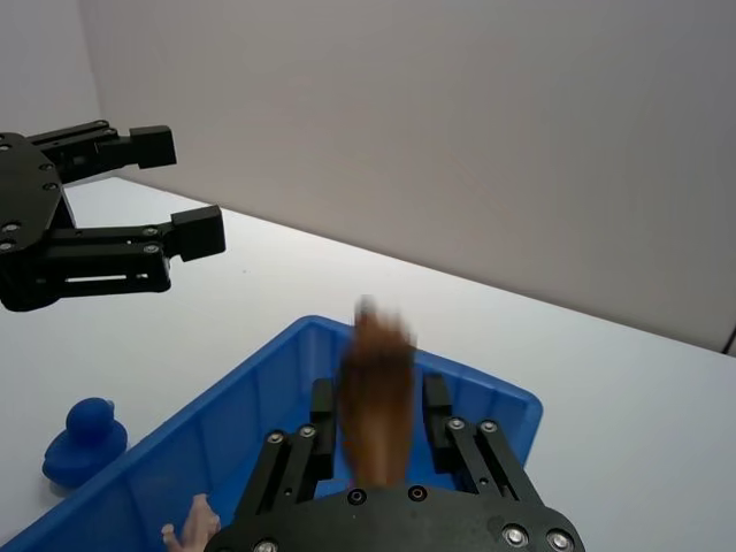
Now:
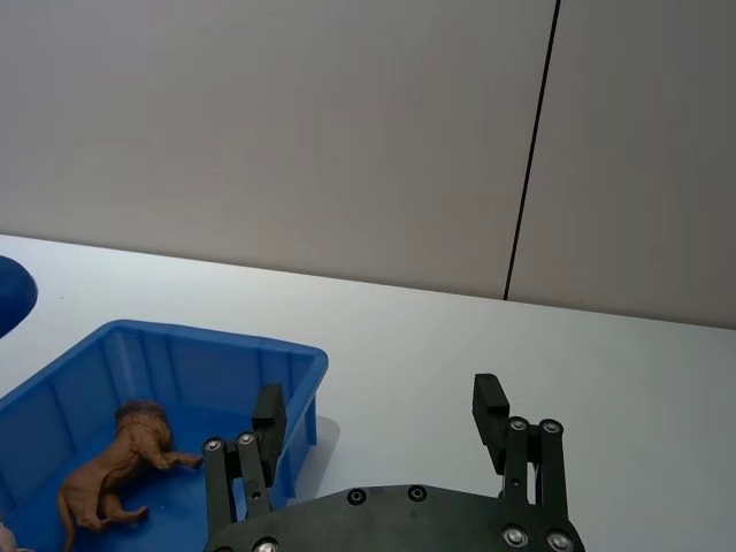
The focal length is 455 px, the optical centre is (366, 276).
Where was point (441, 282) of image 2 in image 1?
[640, 318]
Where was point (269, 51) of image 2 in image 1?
[489, 38]
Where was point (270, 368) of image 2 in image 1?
[467, 400]
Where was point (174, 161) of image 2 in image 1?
[362, 148]
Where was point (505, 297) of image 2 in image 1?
[725, 349]
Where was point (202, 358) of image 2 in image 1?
hidden
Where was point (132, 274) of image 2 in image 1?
[306, 256]
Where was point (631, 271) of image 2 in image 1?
out of view
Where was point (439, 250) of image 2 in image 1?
[648, 282]
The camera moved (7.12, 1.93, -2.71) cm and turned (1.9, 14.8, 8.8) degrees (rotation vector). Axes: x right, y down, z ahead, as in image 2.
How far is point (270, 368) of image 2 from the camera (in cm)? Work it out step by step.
Same point in image 1: (467, 400)
Lens distortion: small
Without the rotation = (467, 400) rotated by (-1.9, -14.8, -8.8) degrees = (367, 405)
Shift in x = 367 − 270 = 97 px
Pixels from centre = 367 − 366 = 1 px
Depth = (focal length × move right − pixels from centre × move ahead) ÷ shift = (455 × 7.12 − 1 × (-2.71)) ÷ 97 = (3239.6 − (-2.71)) ÷ 97 = 3242.31 ÷ 97 = 33.4 cm
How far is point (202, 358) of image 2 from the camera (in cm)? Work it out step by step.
Same point in image 1: hidden, so can't triangulate
Depth ≈ 33.9 cm
